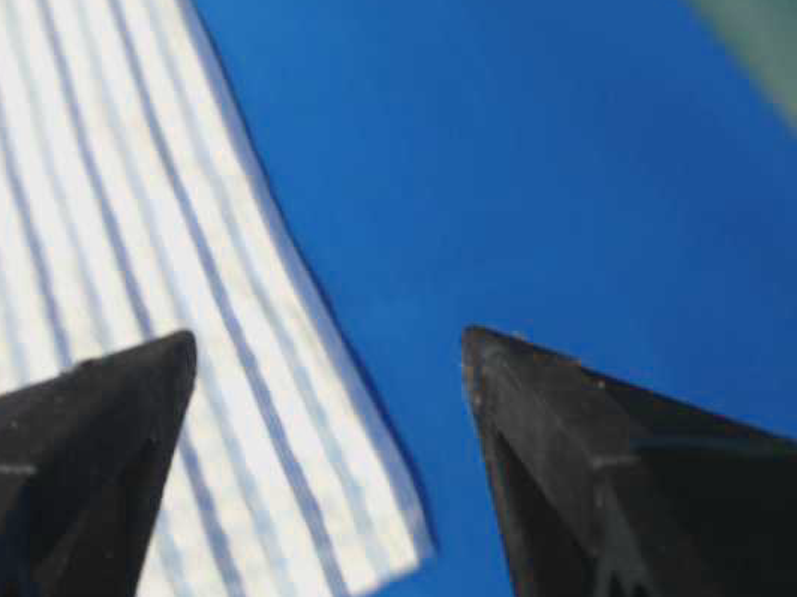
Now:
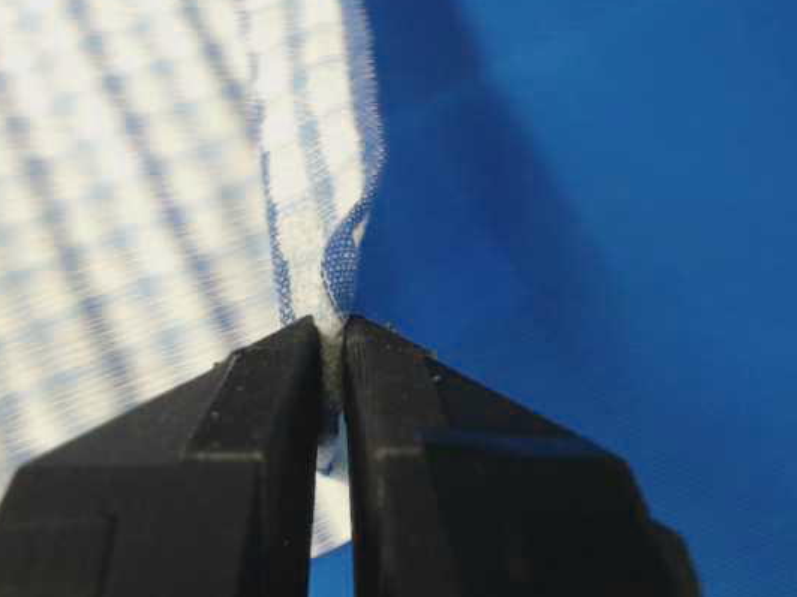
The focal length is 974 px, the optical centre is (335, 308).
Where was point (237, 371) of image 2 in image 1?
on the gripper
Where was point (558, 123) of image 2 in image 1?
[393, 378]
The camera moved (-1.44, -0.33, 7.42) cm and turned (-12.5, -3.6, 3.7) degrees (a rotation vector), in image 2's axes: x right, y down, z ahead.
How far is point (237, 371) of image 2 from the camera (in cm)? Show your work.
Match in image 1: it moves with the camera, so can't triangulate
Depth by eye ≈ 11.8 cm
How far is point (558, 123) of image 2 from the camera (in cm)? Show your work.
Match in image 1: (393, 378)
Lens distortion: small
Without the rotation = (393, 378) rotated by (12.5, 3.6, -3.7) degrees = (453, 158)
Parallax in x = 453 − 558 = -105 px
Pixels from centre = 453 − 335 = 118 px
Depth = (focal length × move right − pixels from centre × move ahead) ÷ parallax = (974 × (-1.44) − 118 × 7.42) ÷ (-105) = (-1402.56 − 875.56) ÷ (-105) = -2278.12 ÷ (-105) = 21.7 cm
